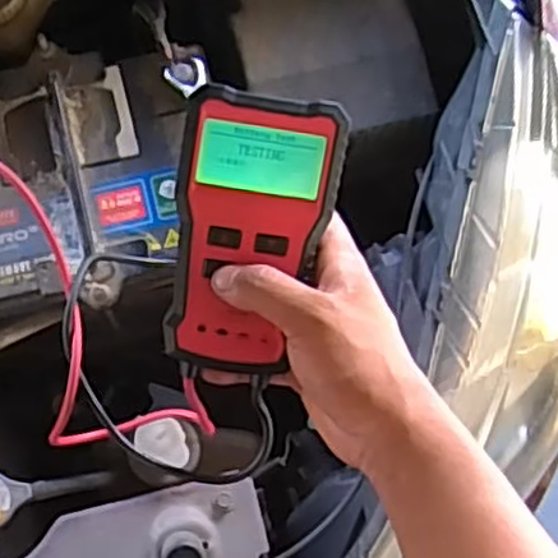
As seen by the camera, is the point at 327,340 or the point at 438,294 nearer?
the point at 327,340

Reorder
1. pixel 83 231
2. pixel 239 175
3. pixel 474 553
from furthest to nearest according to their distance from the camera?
pixel 83 231
pixel 239 175
pixel 474 553

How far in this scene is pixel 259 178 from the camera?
0.43m

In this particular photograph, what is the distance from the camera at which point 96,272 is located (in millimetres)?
571

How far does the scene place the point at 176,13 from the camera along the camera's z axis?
722 mm

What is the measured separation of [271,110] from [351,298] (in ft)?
0.34

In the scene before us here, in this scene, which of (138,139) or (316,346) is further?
(138,139)

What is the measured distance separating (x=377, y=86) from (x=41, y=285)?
0.28 meters

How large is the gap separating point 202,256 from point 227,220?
23mm

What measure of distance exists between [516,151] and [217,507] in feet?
1.07

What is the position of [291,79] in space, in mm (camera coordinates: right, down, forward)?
(9, -146, 618)

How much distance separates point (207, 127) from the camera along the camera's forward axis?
1.383 ft

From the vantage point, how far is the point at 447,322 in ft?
1.92

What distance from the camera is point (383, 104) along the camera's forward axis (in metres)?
0.62

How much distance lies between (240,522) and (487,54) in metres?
0.37

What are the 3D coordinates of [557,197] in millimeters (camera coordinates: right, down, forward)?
(194, -57, 605)

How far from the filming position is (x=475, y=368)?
591 millimetres

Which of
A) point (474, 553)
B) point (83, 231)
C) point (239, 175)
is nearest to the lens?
point (474, 553)

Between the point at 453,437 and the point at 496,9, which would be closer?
the point at 453,437

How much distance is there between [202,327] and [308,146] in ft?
0.36

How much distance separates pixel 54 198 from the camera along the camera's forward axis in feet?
1.91

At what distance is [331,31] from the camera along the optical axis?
63.5cm

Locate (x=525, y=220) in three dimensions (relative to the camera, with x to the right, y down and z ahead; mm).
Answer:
(165, -39, 579)
